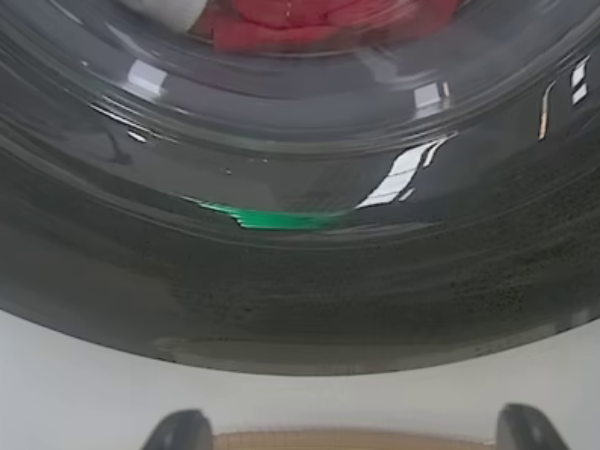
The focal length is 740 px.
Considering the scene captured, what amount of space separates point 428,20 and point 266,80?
8.5 cm

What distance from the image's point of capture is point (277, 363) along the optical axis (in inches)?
13.26

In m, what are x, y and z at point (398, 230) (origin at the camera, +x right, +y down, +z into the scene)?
(0.040, 0.003, 0.300)

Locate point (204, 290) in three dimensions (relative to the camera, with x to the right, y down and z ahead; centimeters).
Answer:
(-4.0, 2.9, 31.2)

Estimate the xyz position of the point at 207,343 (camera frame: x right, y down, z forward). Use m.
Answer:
(-0.042, 0.054, 0.329)

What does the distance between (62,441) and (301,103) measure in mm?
257

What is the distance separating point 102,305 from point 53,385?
11.8cm

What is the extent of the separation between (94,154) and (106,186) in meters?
0.01

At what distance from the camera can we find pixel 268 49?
0.37 metres

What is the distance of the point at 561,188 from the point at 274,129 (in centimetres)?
12.2

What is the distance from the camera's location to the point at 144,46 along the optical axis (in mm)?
350

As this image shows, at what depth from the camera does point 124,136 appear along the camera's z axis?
30.3cm

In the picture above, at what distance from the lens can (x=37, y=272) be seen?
0.31m

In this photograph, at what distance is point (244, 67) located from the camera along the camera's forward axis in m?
0.36

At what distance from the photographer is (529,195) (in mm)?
293

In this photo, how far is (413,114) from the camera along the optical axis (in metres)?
0.33

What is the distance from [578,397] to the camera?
0.42 meters

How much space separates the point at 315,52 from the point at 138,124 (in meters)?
0.11
